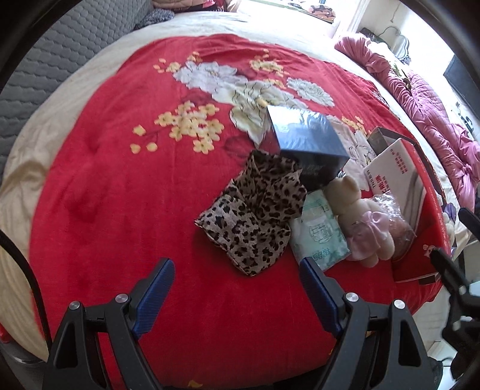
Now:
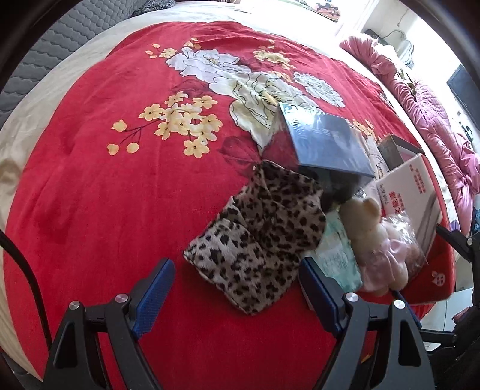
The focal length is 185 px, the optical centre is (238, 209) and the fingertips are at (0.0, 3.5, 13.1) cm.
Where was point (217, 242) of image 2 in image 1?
[221, 211]
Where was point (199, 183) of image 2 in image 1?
[206, 172]
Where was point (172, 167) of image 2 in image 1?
[184, 161]
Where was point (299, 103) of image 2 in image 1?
[290, 105]
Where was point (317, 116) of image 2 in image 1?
[300, 112]
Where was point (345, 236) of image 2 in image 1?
[329, 210]
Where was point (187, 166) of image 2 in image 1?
[197, 160]
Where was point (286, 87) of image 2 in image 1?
[279, 92]
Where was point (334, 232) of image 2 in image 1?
[318, 206]
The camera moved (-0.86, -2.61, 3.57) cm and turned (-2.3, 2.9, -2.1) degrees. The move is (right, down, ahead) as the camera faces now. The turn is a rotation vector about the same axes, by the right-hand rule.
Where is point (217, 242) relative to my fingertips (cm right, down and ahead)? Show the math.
Match in image 1: (221, 211)
Lens distortion: small
Without the rotation = (221, 211) rotated by (2.3, -2.9, 2.1) degrees = (212, 203)
Disparity in y = 203 − 242 = -39 px
Pixels from centre = 203 − 209 = -6 px
Depth = (focal length × move down − pixels from centre × move ahead) / disparity = (185 × (-2.61) − (-6) × 3.57) / (-39) = (-482.85 − (-21.42)) / (-39) = -461.43 / (-39) = 11.8 cm
Right of the camera = (x − centre x) × depth / focal length = (217 − 238) × 11.8 / 185 = -1.3 cm
Down from the camera = (y − centre y) × depth / focal length = (242 − 209) × 11.8 / 185 = 2.1 cm
From the fingertips = (right, down, depth) − fingertips = (-1.3, 2.1, 11.8) − (0.0, 3.5, 13.1) = (-1.3, -1.4, -1.3) cm
Is that point where the fingertips would close? maybe
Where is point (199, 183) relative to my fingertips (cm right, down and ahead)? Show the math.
Match in image 1: (206, 172)
Lens distortion: small
Without the rotation = (206, 172) rotated by (2.3, -2.9, 2.1) degrees = (197, 162)
Disparity in y = 162 − 183 = -21 px
Pixels from centre = 162 − 209 = -47 px
Depth = (focal length × move down − pixels from centre × move ahead) / disparity = (185 × (-2.61) − (-47) × 3.57) / (-21) = (-482.85 − (-167.79)) / (-21) = -315.06 / (-21) = 15.0 cm
Right of the camera ≈ -3.3 cm
Down from the camera ≈ -2.2 cm
From the fingertips = (right, down, depth) − fingertips = (-3.3, -2.2, 15.0) − (0.0, 3.5, 13.1) = (-3.3, -5.7, 1.9) cm
Is that point where the fingertips would close? no
